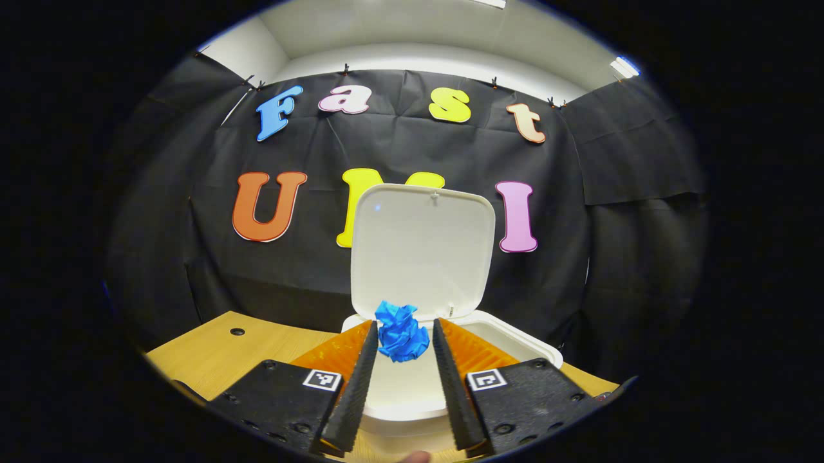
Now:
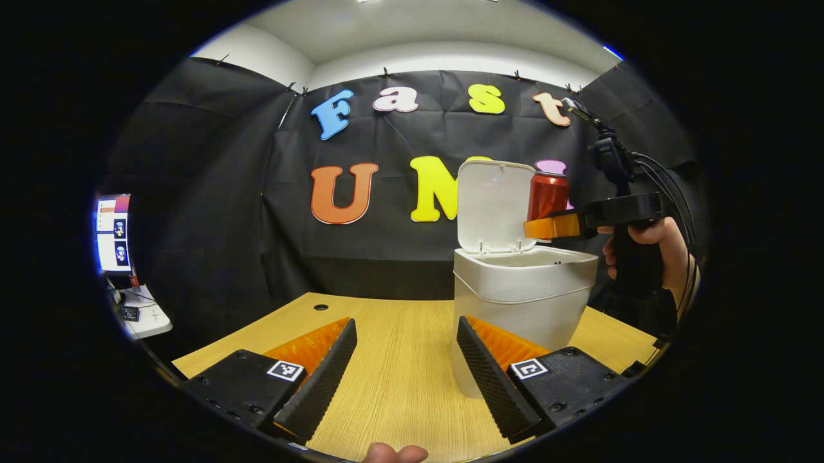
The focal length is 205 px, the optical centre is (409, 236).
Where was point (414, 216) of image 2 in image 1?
[340, 240]
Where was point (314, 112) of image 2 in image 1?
[259, 108]
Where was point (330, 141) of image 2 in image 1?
[265, 142]
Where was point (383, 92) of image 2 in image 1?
[335, 90]
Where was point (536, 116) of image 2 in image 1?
[506, 128]
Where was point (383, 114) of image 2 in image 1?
[327, 115]
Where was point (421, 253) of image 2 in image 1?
[342, 285]
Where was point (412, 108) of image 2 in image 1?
[360, 110]
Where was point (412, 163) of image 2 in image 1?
[344, 176]
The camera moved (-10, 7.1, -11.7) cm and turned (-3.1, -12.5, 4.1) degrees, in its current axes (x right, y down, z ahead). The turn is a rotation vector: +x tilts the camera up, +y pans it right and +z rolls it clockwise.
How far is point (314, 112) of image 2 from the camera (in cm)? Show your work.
Match in image 1: (259, 108)
Lens distortion: too large to triangulate
Depth ≈ 77.8 cm
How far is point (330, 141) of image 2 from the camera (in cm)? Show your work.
Match in image 1: (265, 142)
Lens distortion: too large to triangulate
Depth ≈ 78.4 cm
